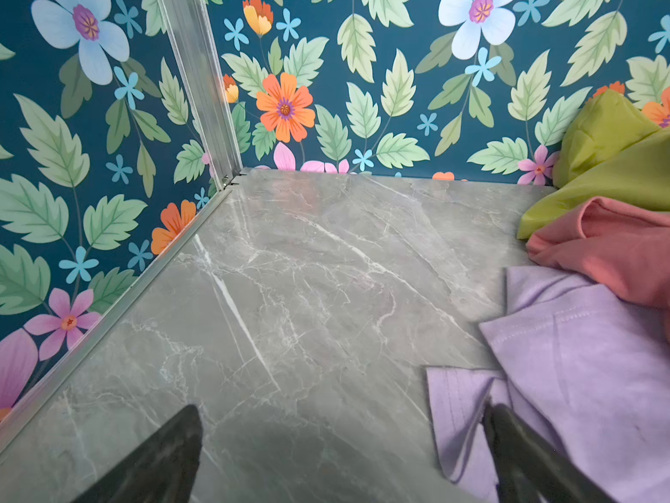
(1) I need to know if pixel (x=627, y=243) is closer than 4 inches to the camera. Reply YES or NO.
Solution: NO
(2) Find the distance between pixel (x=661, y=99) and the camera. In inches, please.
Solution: 13.0 inches
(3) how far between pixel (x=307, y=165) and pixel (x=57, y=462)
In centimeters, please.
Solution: 39.9 centimeters
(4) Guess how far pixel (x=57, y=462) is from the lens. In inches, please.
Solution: 7.0 inches
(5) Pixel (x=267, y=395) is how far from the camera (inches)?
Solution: 7.8 inches
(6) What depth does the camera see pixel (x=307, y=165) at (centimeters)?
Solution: 46.8 centimeters
